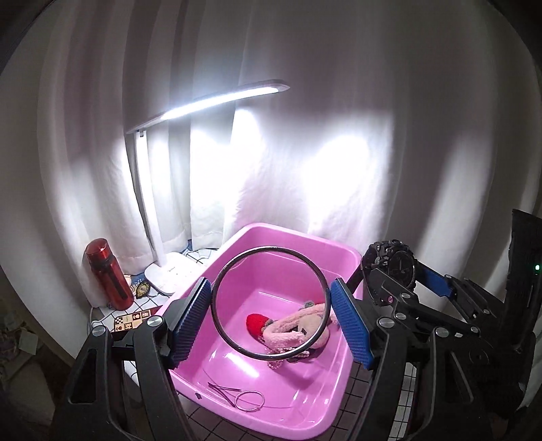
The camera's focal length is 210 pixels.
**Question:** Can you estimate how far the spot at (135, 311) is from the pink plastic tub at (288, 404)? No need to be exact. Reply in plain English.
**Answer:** Looks like 41cm.

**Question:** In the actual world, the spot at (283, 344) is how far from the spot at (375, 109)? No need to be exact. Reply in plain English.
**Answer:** Roughly 39cm.

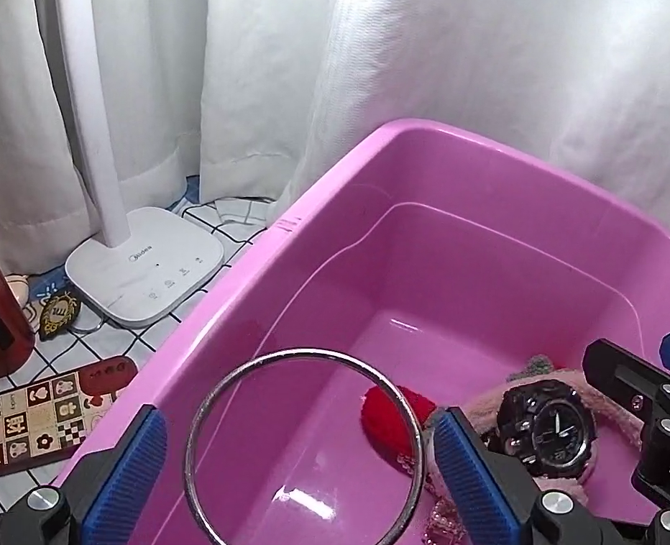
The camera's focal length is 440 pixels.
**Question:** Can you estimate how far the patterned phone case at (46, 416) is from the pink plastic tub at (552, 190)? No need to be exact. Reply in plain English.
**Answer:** Looks like 43cm.

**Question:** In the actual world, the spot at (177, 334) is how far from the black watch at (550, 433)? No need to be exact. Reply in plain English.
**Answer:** Roughly 19cm.

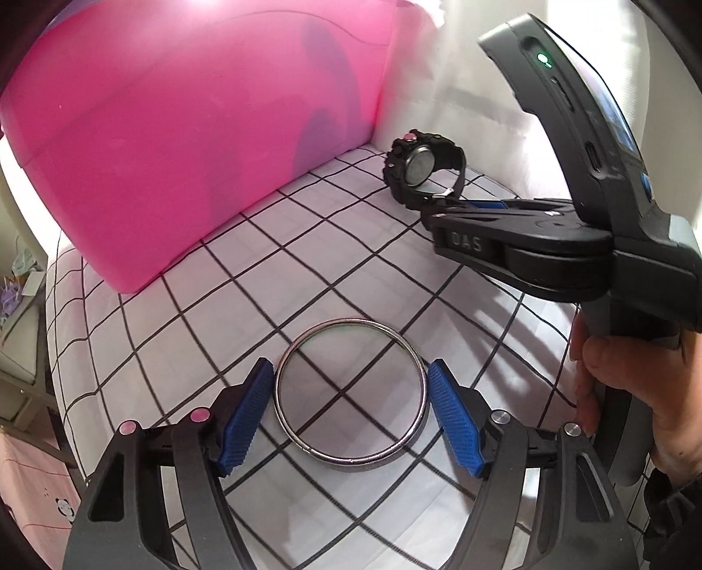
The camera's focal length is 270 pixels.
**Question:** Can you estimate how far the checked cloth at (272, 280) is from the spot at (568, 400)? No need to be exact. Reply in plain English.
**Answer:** Looks like 19cm.

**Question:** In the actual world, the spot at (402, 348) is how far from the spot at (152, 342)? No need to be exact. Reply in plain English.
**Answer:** Roughly 14cm.

